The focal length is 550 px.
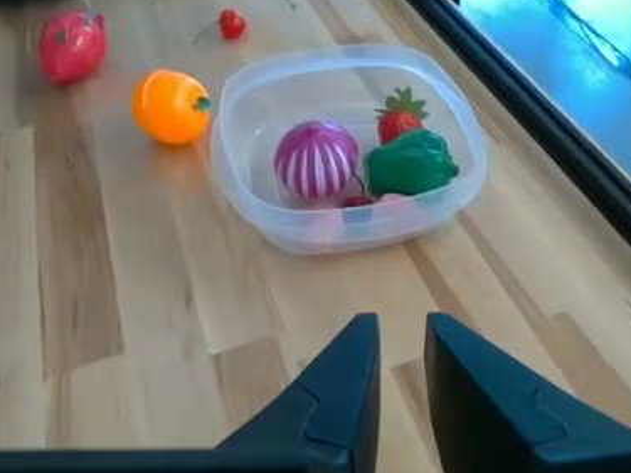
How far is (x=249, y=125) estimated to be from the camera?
0.420 metres

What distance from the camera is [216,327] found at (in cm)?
32.3

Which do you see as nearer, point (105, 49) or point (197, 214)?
point (197, 214)

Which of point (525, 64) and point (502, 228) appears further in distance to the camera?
point (525, 64)

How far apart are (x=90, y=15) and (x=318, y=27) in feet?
0.655

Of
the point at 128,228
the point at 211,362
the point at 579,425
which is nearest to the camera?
the point at 579,425

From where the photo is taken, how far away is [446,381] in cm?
8.6

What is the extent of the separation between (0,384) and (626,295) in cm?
36.1

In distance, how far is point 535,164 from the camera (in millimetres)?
395

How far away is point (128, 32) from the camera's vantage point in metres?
0.532

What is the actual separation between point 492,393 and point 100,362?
0.284 metres

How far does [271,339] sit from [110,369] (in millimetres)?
89

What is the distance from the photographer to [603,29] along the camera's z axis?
219.2cm

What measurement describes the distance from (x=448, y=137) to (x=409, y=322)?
0.138m

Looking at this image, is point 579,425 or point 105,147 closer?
point 579,425

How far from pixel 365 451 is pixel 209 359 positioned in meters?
0.247

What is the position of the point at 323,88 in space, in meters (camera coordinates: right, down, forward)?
(0.008, -0.118, 0.442)

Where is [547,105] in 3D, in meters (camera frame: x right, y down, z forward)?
(0.182, -0.102, 0.416)

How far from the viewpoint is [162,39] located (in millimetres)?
524

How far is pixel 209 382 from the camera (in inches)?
11.82

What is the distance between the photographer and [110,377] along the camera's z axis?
1.003 feet

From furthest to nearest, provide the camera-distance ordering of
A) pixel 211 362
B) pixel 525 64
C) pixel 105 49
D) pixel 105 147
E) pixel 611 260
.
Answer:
pixel 525 64
pixel 105 49
pixel 105 147
pixel 611 260
pixel 211 362

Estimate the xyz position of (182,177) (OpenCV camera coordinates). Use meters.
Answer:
(-0.094, -0.042, 0.403)
